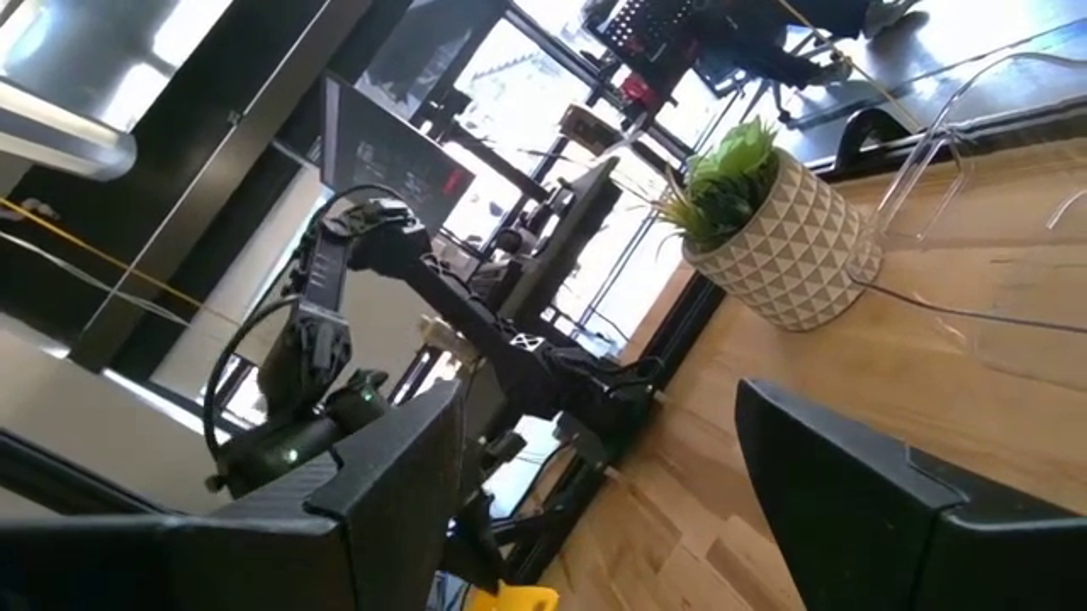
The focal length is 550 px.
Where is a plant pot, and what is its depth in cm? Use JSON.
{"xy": [783, 260], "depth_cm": 46.3}
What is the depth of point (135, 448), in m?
2.778
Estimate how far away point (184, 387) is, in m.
3.016
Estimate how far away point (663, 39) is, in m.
2.227
